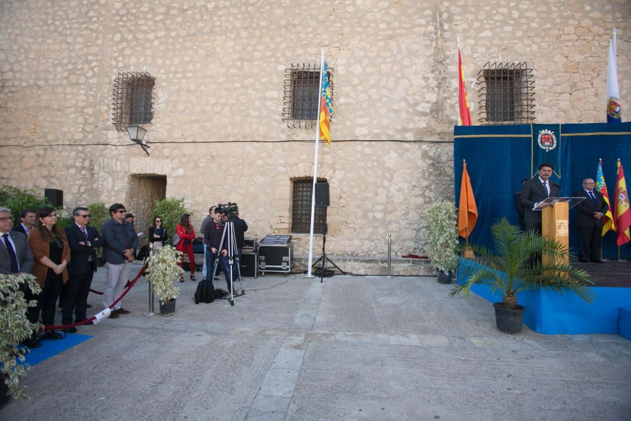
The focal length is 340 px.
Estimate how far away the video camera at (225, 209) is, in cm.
566.0
